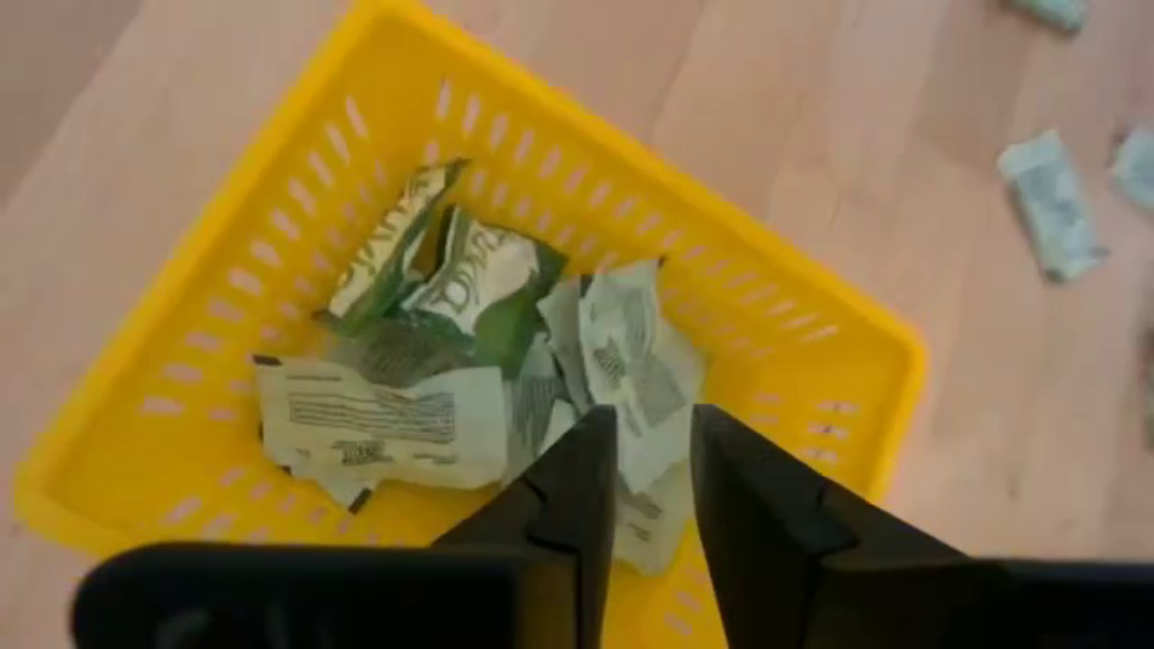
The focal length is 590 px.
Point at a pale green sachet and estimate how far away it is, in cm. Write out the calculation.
Location: (1035, 164)
Opposite edges: (1025, 142), (1081, 273)
Apparent span = sqrt((1081 - 1025)**2 + (273 - 142)**2) = 142 px
Real span ~ 6.1 cm
Distance from the camera = focal length * real span / apparent span = 590 * 6.1 / 142 = 25.3 cm
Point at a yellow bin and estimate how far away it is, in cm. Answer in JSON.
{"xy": [146, 469], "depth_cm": 10.3}
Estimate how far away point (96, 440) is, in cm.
9.3
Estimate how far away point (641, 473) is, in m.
0.143
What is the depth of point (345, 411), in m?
0.134
